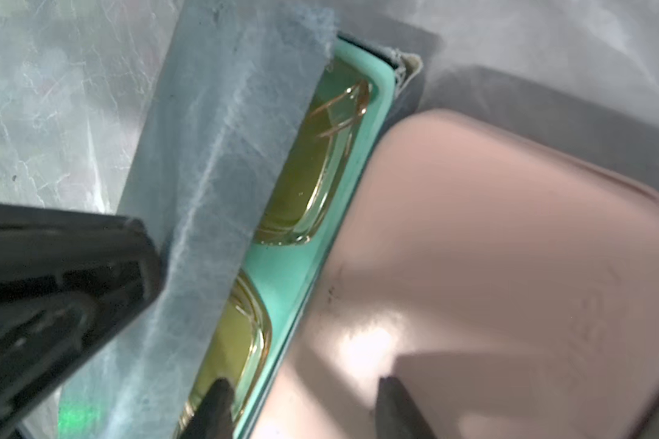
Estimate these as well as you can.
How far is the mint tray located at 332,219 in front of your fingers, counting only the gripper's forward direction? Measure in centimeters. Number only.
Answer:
2.9
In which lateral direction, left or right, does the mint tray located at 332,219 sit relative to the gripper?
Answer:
right
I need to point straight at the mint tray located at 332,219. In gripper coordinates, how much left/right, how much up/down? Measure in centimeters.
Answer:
right by 1.1; up by 2.8
